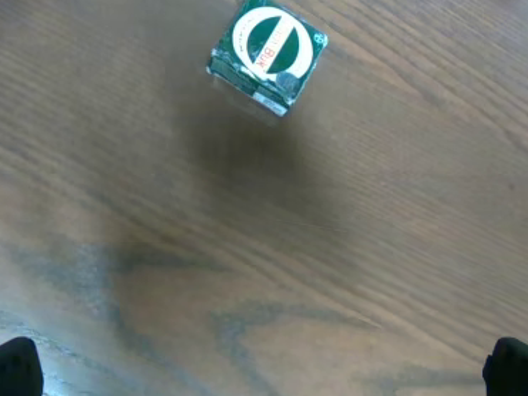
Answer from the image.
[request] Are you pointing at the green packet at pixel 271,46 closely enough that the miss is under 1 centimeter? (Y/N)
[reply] N
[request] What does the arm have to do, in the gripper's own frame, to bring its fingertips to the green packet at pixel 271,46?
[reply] right by 0.8 centimeters, up by 3.1 centimeters, forward by 25.1 centimeters
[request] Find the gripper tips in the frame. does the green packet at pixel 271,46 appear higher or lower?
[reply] higher
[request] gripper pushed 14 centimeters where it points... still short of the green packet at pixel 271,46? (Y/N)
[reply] Y
